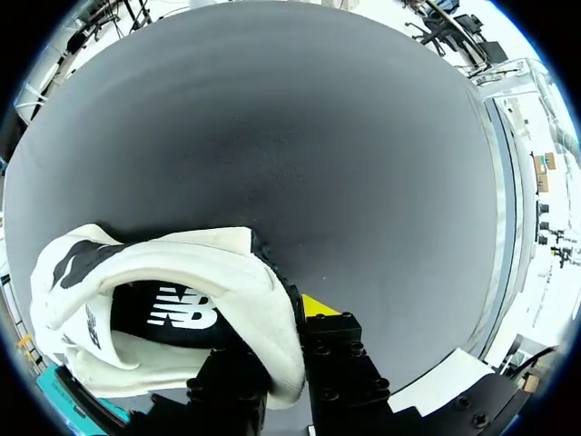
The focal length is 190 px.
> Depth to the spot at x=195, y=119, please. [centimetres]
13.5 cm
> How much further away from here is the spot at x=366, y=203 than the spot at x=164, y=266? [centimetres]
9.9 cm
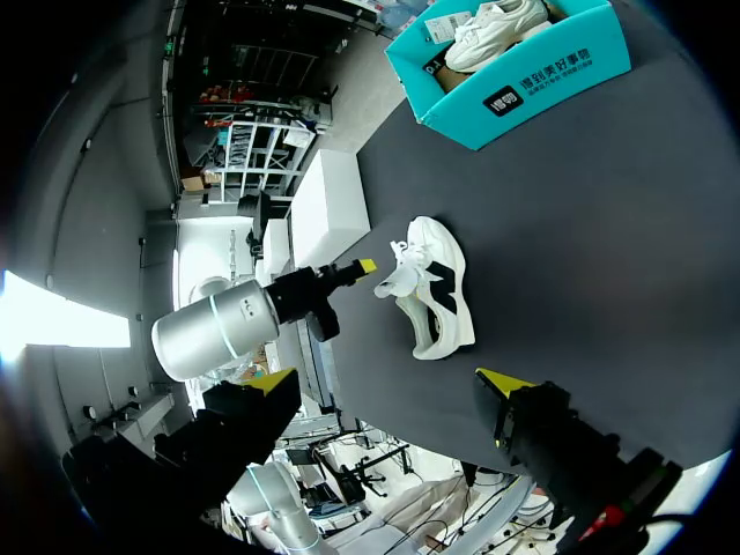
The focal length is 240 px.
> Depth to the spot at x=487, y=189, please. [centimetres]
40.2 cm
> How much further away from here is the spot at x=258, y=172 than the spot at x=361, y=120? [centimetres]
162.9 cm
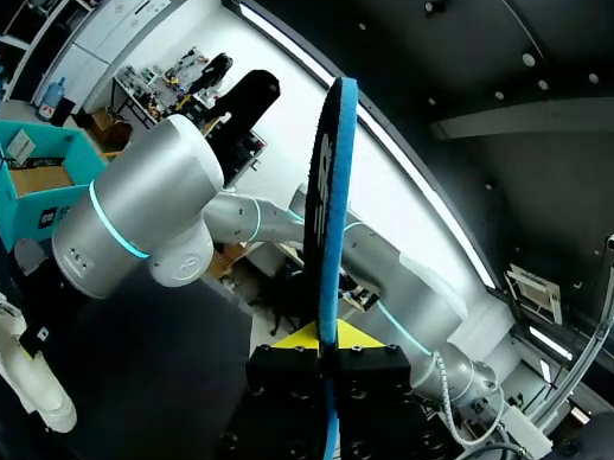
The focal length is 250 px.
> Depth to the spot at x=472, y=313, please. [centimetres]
384.3 cm
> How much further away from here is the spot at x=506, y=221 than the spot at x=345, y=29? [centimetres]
61.4 cm
